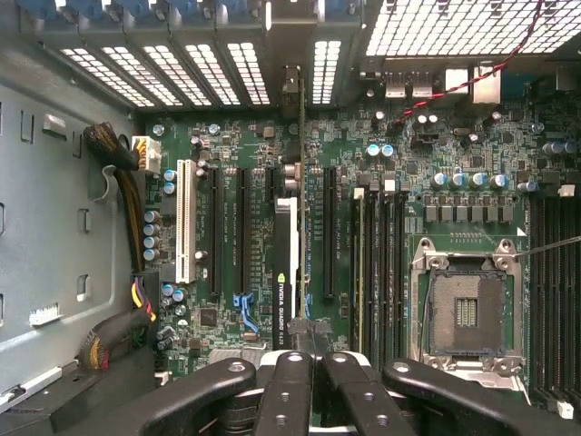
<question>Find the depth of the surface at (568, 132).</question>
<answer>Roughly 9.8 inches</answer>
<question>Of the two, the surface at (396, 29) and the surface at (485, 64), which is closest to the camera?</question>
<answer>The surface at (396, 29)</answer>
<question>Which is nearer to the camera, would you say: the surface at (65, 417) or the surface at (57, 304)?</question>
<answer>The surface at (65, 417)</answer>
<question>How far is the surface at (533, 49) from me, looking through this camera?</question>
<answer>Roughly 8.2 inches</answer>
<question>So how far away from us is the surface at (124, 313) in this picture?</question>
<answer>Roughly 8.1 inches</answer>
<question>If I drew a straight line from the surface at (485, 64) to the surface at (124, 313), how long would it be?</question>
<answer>Roughly 10.5 inches</answer>
